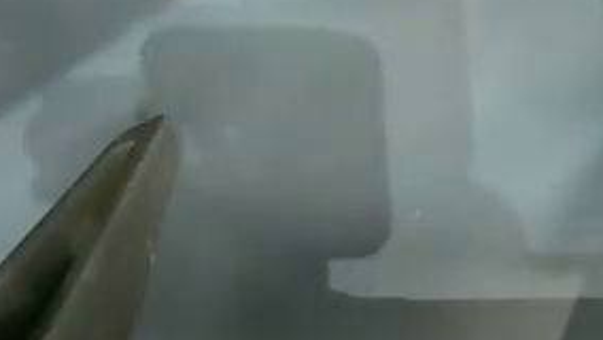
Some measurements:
I want to know how far the point at (287, 264) is from the camera. [centimetres] Tell me briefly.
13.2 cm.
I want to know how far the point at (266, 32) is from the camera. [centimetres] Tell me briefly.
14.6 cm.
I want to know how far the point at (353, 32) is from the camera. [centimetres] Tell me briefly.
14.5 cm.
I want to know how far the point at (285, 134) is from the camera. [centimetres] Tell me briefly.
13.9 cm.
